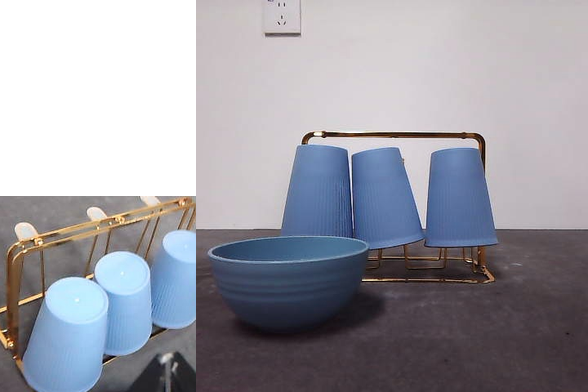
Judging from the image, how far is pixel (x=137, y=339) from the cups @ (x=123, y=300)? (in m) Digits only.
0.077

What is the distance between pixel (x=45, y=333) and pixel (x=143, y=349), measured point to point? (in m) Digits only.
0.188

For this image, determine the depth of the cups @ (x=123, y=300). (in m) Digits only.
0.396

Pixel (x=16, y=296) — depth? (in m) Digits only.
0.413

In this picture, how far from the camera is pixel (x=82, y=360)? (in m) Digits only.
0.392

